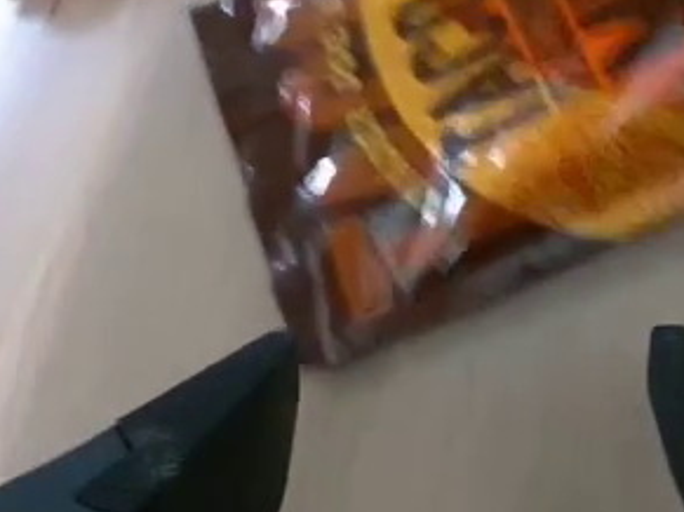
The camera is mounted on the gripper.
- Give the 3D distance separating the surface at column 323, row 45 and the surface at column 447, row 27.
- 0.026 metres
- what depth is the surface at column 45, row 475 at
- 0.067 metres
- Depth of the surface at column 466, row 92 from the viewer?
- 0.134 metres
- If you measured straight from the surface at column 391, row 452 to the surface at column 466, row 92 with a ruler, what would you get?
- 0.064 metres
